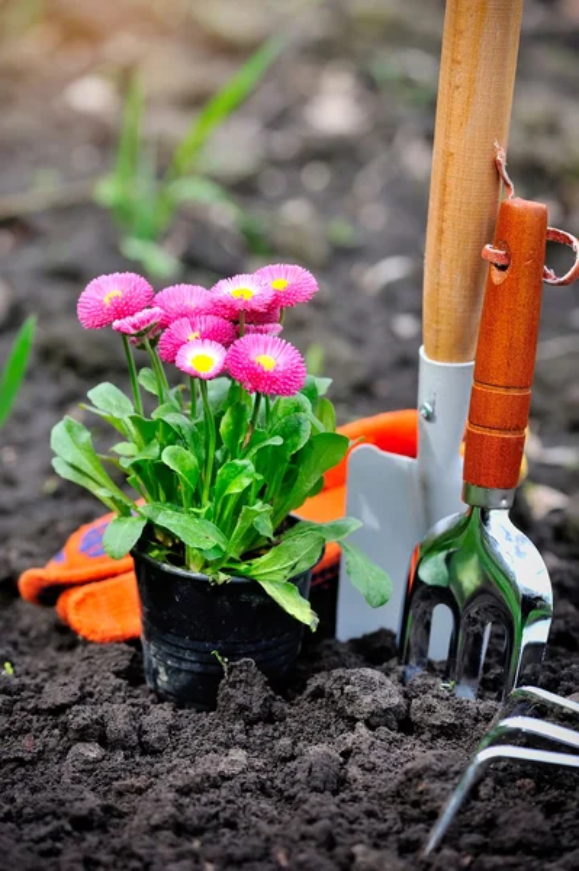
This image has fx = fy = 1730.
Q1. How much is the width of the black plastic flower pot at pixel (x=209, y=630)? Give it in centimetres. A rough figure will do.
A1. Around 8 centimetres across.

Q2. I'm about to grab the metal fork head at pixel (x=478, y=598). How wide is it? Give it in centimetres. A rough figure will do.
A2. I'd estimate 7 centimetres.

Q3. Give your best guess for how wide the blurred green plant at pixel (x=182, y=179) is. Give it in centimetres. A rough figure will do.
A3. roughly 15 centimetres

Q4. What is the length of the orange gardening glove at pixel (x=115, y=581) at its widest or tallest, whichever is longer? Give it in centimetres. A rough figure will do.
A4. around 23 centimetres

